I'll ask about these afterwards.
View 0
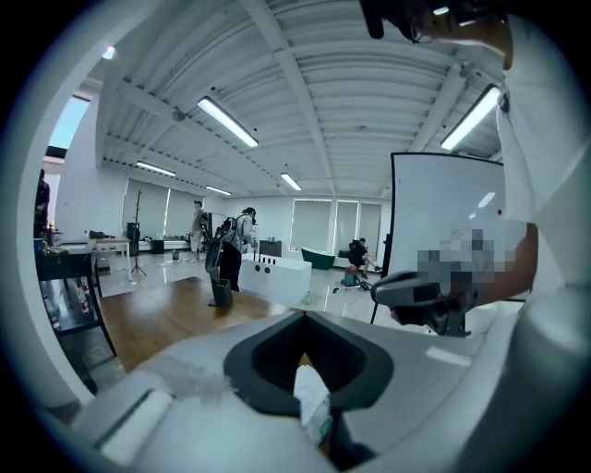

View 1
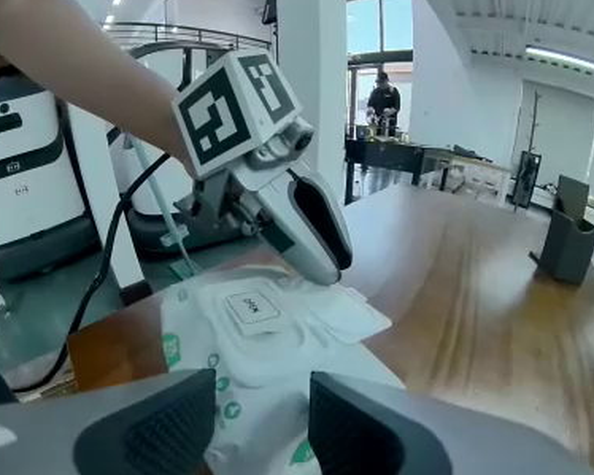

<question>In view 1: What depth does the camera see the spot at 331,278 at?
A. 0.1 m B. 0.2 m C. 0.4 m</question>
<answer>B</answer>
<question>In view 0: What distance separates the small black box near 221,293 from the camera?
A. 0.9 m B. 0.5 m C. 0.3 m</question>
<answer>B</answer>
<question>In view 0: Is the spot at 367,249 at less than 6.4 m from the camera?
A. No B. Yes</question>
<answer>B</answer>
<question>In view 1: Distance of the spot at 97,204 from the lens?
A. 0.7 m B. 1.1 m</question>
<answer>A</answer>
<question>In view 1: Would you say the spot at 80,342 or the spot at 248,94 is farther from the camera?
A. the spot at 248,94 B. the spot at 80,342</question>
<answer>B</answer>
